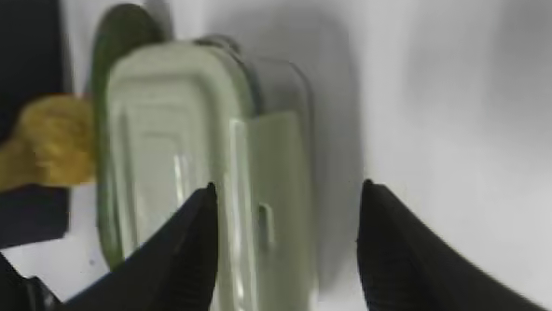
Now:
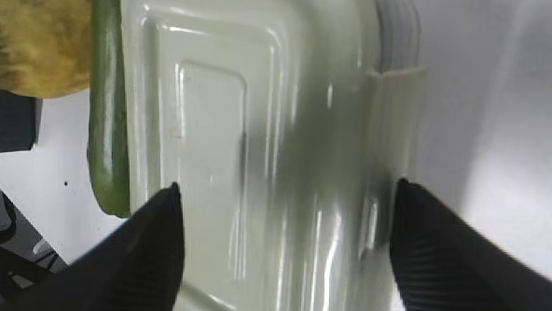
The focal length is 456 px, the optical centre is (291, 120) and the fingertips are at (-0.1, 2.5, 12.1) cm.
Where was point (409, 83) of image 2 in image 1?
[276, 125]
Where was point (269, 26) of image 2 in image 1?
[185, 101]
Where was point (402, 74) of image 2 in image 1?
[269, 118]
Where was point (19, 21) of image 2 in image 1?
[45, 128]
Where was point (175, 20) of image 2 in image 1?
[136, 108]
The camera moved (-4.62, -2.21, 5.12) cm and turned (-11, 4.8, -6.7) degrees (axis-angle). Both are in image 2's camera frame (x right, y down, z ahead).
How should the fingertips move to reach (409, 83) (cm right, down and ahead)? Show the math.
In image 1: (276, 125)
Lens distortion: small
Without the rotation = (276, 125) rotated by (11, -4.8, 6.7) degrees = (242, 32)
Parallax in x = 242 - 409 = -167 px
Pixels from centre = 242 - 291 = -49 px
Depth = (focal length × move right - pixels from centre × move ahead) / parallax = (456 × (-4.62) - (-49) × 5.12) / (-167) = (-2106.72 - (-250.88)) / (-167) = -1855.84 / (-167) = 11.1 cm
Right of the camera = (x - centre x) × depth / focal length = (409 - 291) × 11.1 / 456 = 2.9 cm
Down from the camera = (y - centre y) × depth / focal length = (83 - 120) × 11.1 / 456 = -0.9 cm
From the fingertips = (right, down, depth) - fingertips = (2.9, -0.9, 11.1) - (-0.1, 2.5, 12.1) = (3.0, -3.4, -1.0) cm
Between the fingers? no
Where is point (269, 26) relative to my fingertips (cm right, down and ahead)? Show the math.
In image 1: (185, 101)
Lens distortion: small
Without the rotation = (185, 101) rotated by (11, -4.8, 6.7) degrees = (148, -5)
Parallax in x = 148 - 269 = -121 px
Pixels from centre = 148 - 291 = -143 px
Depth = (focal length × move right - pixels from centre × move ahead) / parallax = (456 × (-4.62) - (-143) × 5.12) / (-121) = (-2106.72 - (-732.16)) / (-121) = -1374.56 / (-121) = 11.4 cm
Right of the camera = (x - centre x) × depth / focal length = (269 - 291) × 11.4 / 456 = -0.6 cm
Down from the camera = (y - centre y) × depth / focal length = (26 - 120) × 11.4 / 456 = -2.4 cm
From the fingertips = (right, down, depth) - fingertips = (-0.6, -2.4, 11.4) - (-0.1, 2.5, 12.1) = (-0.5, -4.9, -0.7) cm
Between the fingers? no
